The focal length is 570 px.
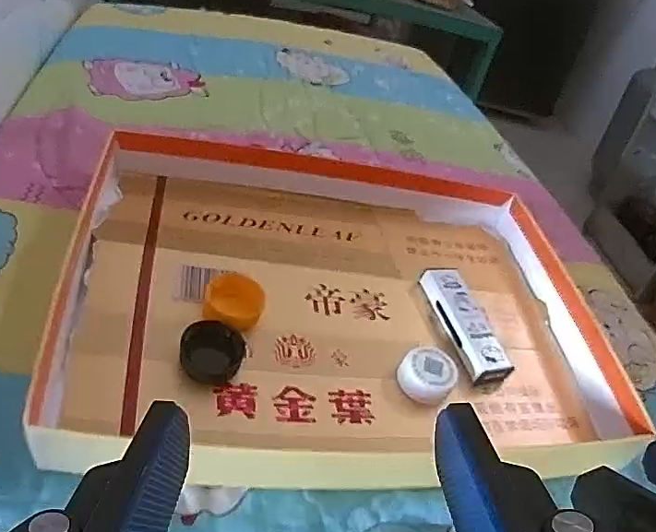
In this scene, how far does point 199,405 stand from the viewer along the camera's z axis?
246 millimetres

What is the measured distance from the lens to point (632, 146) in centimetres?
150.5

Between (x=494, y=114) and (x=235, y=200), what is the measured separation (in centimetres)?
216.9

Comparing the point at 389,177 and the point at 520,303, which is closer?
the point at 520,303

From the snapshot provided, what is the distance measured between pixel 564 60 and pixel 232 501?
2.449 m

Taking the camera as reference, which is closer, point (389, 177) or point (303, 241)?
point (303, 241)

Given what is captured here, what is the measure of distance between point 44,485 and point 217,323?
11.3 cm

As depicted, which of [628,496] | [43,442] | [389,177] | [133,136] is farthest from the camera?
[389,177]

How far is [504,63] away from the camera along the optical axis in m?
2.154

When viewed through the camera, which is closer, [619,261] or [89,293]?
[89,293]

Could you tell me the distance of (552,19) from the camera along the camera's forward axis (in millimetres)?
2055

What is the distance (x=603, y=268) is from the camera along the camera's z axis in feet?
1.486

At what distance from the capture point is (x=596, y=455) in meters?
0.255

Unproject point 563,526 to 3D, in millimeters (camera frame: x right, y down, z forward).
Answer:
(36, 40, 76)

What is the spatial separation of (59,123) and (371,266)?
26.4cm

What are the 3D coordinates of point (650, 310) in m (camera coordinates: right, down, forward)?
(0.884, 0.121, 1.385)

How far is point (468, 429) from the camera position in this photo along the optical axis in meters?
0.107

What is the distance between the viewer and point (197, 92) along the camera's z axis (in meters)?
0.506

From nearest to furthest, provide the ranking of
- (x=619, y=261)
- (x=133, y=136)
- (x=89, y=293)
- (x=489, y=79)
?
(x=89, y=293) < (x=133, y=136) < (x=619, y=261) < (x=489, y=79)

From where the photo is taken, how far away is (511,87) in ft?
7.326

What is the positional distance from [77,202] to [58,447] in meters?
0.190

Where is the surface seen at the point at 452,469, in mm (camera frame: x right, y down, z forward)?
(24, 40, 104)

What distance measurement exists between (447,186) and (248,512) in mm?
284
